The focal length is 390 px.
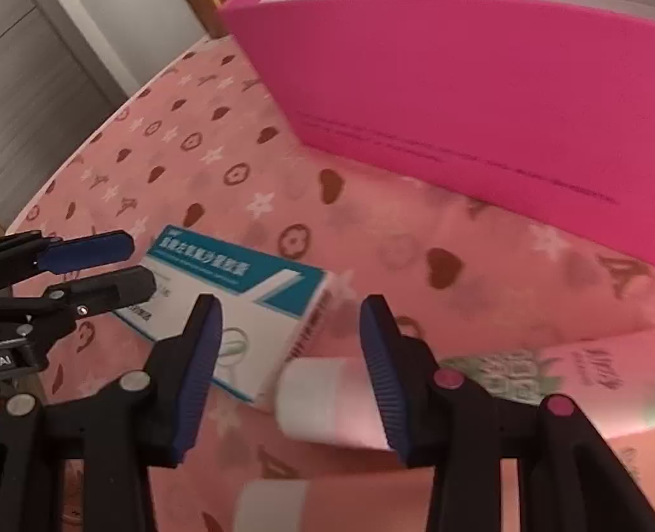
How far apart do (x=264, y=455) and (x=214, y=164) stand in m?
0.205

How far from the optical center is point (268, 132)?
267 mm

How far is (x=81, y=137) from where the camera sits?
118.8cm

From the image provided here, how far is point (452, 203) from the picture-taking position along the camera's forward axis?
0.609 feet

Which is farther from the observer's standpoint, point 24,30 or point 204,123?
point 24,30

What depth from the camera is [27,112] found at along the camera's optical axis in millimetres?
995

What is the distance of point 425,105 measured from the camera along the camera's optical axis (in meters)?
0.147

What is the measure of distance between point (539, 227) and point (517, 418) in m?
0.114

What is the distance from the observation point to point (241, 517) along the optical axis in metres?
0.111

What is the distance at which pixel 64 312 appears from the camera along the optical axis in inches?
5.60

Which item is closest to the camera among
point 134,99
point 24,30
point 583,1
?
point 583,1

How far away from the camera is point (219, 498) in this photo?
144mm

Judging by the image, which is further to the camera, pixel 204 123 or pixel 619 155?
pixel 204 123

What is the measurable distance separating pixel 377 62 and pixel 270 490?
16.1cm

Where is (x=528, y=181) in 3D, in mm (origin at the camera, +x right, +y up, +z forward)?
(84, 32, 146)

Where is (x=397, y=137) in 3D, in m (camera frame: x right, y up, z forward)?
(0.034, 0.060, 0.179)

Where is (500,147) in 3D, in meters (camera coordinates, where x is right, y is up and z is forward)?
(0.069, 0.044, 0.140)

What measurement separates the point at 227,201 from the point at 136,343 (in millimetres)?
106

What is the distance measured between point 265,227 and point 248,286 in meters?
0.053

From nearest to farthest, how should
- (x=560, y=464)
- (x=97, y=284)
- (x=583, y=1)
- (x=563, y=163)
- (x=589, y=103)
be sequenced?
1. (x=560, y=464)
2. (x=589, y=103)
3. (x=563, y=163)
4. (x=97, y=284)
5. (x=583, y=1)

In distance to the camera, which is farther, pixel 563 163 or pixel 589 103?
pixel 563 163

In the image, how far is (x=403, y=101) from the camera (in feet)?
0.503

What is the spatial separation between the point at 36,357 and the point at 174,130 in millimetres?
264
